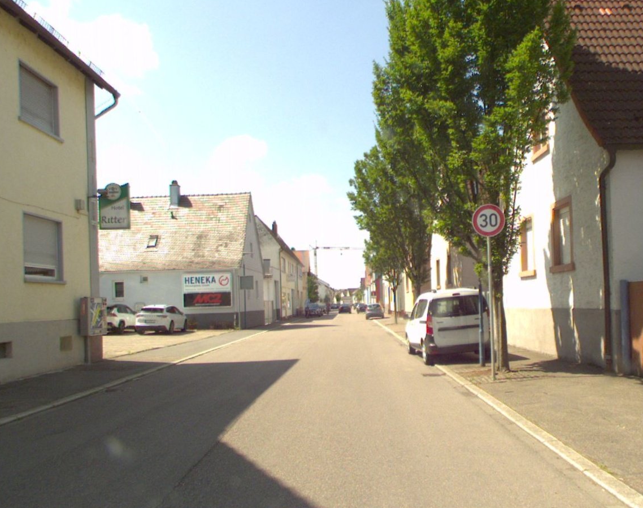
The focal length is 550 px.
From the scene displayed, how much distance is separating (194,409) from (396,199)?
52.7 ft

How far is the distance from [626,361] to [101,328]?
13103 millimetres

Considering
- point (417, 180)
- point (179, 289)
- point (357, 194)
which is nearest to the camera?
point (417, 180)

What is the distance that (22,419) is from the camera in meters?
8.45

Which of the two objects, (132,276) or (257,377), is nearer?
(257,377)

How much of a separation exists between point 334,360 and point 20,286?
7.55m

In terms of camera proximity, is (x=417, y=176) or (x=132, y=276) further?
(x=132, y=276)

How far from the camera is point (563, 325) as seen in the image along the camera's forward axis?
11941 millimetres

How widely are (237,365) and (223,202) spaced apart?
26352 millimetres

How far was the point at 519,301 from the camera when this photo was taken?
1512cm

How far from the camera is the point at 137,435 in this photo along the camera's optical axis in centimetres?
673

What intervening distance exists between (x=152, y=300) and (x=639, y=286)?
31.1m

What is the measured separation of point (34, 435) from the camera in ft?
23.5

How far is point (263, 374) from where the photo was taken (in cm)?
1216

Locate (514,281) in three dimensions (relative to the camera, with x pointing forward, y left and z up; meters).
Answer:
(15.60, -5.70, -0.80)

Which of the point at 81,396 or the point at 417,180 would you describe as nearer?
the point at 81,396

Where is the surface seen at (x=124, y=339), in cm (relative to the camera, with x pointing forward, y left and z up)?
(2643, 916, -407)

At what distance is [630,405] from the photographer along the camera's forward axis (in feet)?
22.3

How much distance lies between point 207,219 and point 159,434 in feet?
107

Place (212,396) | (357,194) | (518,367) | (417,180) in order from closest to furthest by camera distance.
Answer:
(212,396)
(518,367)
(417,180)
(357,194)

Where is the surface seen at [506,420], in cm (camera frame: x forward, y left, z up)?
(663, -237, -209)

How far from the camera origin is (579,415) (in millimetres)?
6371

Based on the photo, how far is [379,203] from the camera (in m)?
24.5
